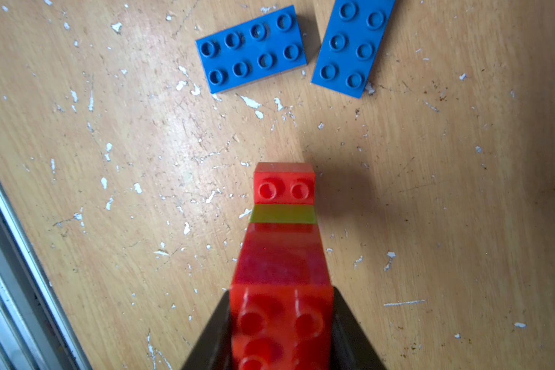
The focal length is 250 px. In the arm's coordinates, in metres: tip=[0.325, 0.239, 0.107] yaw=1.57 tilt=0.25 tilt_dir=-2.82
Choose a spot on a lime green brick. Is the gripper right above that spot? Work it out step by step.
Lime green brick: at (282, 215)
Going straight down, the gripper lands at: (275, 302)
Gap right in the picture: about 0.001 m
Gap up in the picture: about 0.021 m
Picture right, in the arm's axes = (cos(yaw), sin(yaw)) = (cos(1.57), sin(1.57)) = (0.001, 1.000)
Picture up, in the arm's axes = (-sin(yaw), cos(yaw)) = (-1.000, 0.001)
Move = gap right * picture right + gap up * picture up = 0.001 * (0.001, 1.000) + 0.021 * (-1.000, 0.001) = (-0.021, 0.001) m
Goal = tip + move = (0.325, 0.239) + (-0.021, 0.001) = (0.304, 0.240) m
Length of the move = sqrt((-0.021)^2 + 0.001^2) = 0.021 m
Lined up (within 0.02 m)? 0.021 >= 0.02, so no
